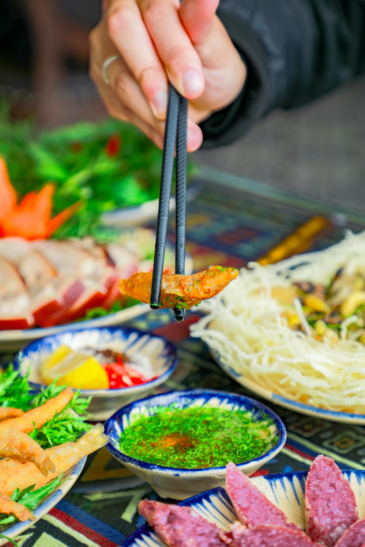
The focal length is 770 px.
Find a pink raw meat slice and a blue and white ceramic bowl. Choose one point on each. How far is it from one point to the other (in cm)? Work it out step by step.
Pink raw meat slice: at (252, 501), depth ~ 42.1 cm
Blue and white ceramic bowl: at (180, 476), depth ~ 43.9 cm
Difference across the image ~ 4.0 cm
Depth difference = 43.9 - 42.1 = 1.8 cm
Distance = sqrt(difference across the image**2 + depth difference**2) = sqrt(4.0**2 + 1.8**2) = 4.4 cm
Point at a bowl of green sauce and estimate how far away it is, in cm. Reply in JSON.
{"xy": [193, 438], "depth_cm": 49.2}
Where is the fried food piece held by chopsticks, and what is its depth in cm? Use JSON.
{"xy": [179, 286], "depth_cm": 46.5}
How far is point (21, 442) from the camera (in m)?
0.443
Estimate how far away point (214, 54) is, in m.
0.625
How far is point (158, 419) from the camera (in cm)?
50.9
